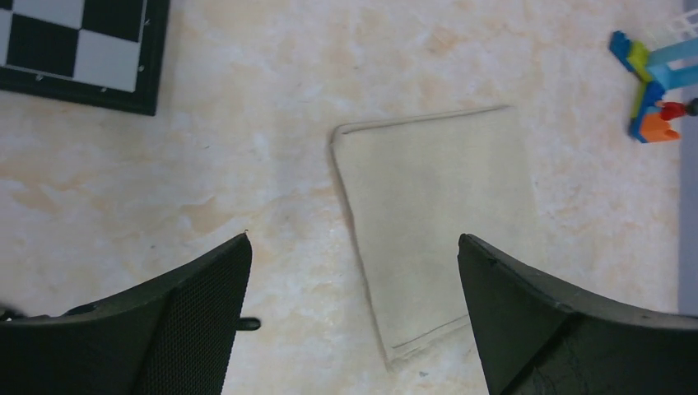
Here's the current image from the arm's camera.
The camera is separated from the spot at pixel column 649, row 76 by 557 mm.
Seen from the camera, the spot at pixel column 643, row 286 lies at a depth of 576 mm.
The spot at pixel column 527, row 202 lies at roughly 461 mm from the camera.
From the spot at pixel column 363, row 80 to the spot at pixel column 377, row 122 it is 44 mm.
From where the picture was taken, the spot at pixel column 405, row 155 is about 381 mm away.
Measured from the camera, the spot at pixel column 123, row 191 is 271 mm away.
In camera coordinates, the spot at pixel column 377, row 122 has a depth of 367 mm.
